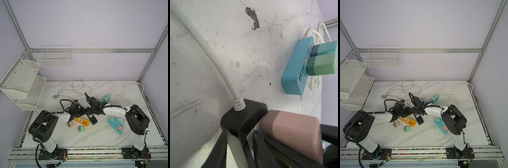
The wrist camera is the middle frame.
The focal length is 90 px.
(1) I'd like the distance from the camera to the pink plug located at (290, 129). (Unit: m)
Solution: 0.08 m
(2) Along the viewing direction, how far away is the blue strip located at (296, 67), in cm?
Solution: 21 cm
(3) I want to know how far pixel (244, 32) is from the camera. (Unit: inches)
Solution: 5 in
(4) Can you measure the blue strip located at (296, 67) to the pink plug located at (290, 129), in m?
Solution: 0.16 m
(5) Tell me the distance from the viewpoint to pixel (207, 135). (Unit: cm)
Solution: 9 cm
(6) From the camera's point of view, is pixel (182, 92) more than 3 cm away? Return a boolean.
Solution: true
